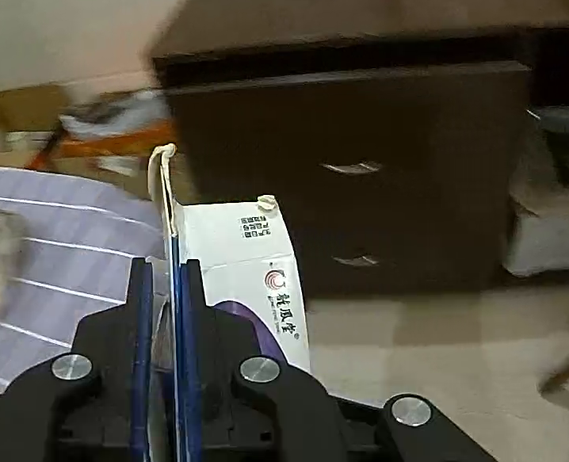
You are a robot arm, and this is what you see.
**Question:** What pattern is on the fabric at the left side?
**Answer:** It has thin white stripes on a greyish-purple background.

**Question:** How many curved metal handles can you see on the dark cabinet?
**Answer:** There are two handles on the cabinet.

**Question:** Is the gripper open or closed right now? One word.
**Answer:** Closed

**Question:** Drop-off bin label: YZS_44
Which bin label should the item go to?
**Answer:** It should go to the bin labelled YZS_44.

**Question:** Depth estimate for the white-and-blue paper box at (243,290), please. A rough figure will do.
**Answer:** 14 cm

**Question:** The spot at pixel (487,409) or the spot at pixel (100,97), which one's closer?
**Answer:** the spot at pixel (487,409)

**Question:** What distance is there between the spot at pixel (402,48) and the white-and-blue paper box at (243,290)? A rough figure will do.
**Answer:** 59 cm

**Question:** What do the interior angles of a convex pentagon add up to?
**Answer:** They add up to 540 degrees.

